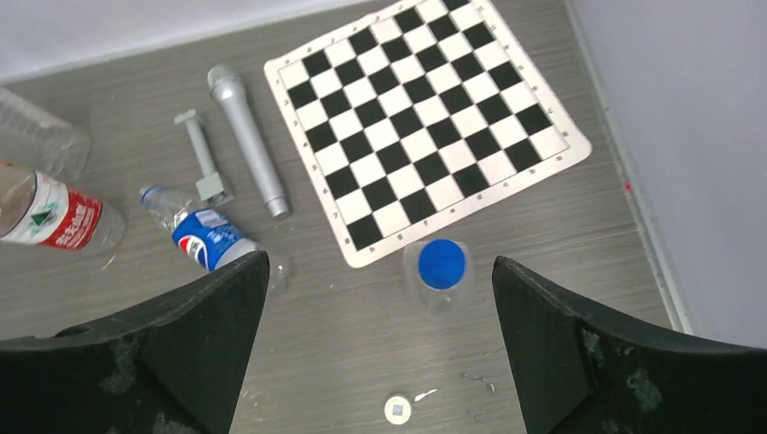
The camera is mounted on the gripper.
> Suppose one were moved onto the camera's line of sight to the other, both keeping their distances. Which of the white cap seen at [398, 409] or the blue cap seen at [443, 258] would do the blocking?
the blue cap
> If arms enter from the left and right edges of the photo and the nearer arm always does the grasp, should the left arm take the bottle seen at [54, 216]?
yes
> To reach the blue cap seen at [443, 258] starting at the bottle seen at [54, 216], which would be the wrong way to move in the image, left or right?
left
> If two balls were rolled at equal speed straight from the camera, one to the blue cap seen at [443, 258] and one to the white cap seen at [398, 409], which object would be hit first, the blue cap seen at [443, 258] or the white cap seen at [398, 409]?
the blue cap
